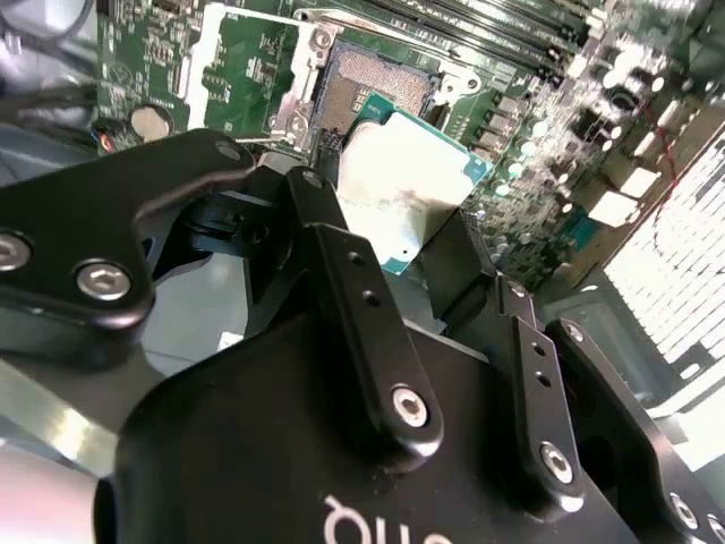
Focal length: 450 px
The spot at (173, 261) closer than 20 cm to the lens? yes
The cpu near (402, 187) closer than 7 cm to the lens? no
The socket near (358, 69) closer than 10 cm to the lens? no
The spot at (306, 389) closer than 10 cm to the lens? yes
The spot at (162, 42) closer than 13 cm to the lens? no
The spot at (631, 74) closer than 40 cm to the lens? yes
